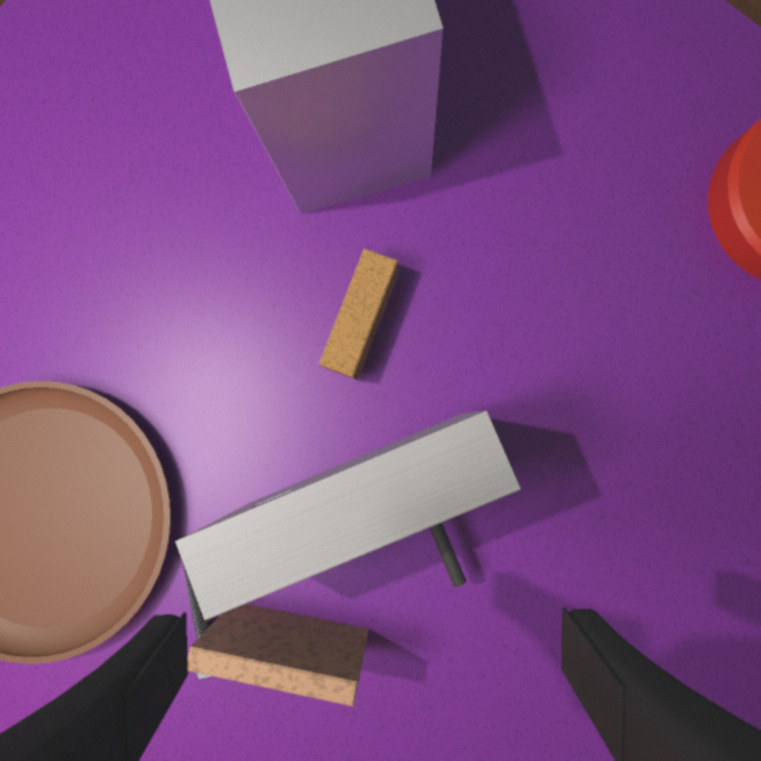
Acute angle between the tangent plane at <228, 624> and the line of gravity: 0°
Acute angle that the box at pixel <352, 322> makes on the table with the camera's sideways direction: 69°
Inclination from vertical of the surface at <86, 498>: 90°
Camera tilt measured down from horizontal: 85°
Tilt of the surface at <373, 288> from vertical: 90°
